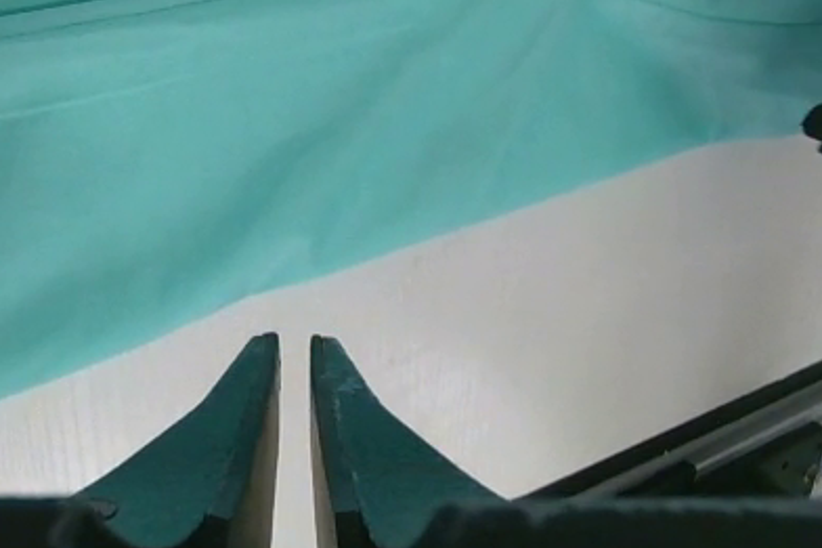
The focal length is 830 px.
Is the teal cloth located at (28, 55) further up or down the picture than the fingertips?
Up.
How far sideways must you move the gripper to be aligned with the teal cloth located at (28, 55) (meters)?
0.07 meters left.
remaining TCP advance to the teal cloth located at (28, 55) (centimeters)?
9 centimeters.
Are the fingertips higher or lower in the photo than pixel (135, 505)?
Higher.
